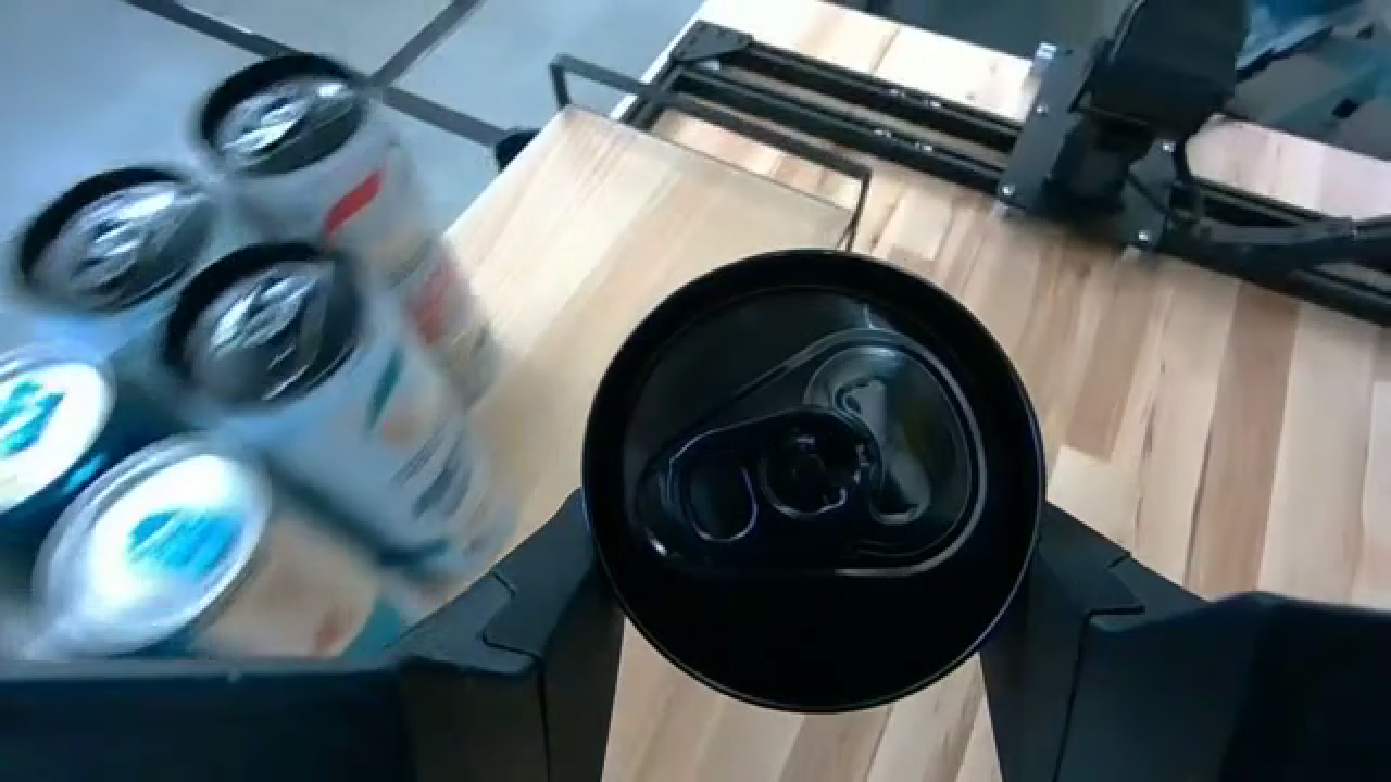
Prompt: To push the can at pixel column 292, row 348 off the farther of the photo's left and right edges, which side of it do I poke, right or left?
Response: left

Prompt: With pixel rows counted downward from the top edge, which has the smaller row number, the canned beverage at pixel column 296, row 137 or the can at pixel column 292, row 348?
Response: the canned beverage

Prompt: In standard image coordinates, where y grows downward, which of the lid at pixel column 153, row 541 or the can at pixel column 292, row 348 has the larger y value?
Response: the lid

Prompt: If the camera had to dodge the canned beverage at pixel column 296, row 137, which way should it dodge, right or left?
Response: right

